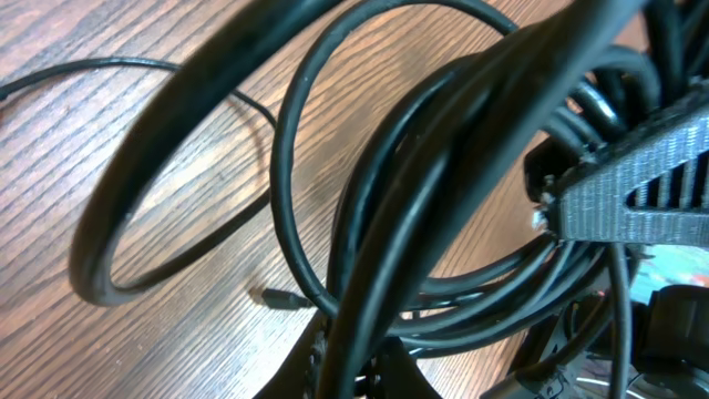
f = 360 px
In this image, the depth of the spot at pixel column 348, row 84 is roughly 30.6 cm.
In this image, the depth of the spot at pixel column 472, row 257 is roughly 36.9 cm.
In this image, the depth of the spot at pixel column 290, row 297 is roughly 26.0 cm.
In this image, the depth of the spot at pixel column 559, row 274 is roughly 10.9 cm.
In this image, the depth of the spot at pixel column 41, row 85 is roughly 20.4 cm.
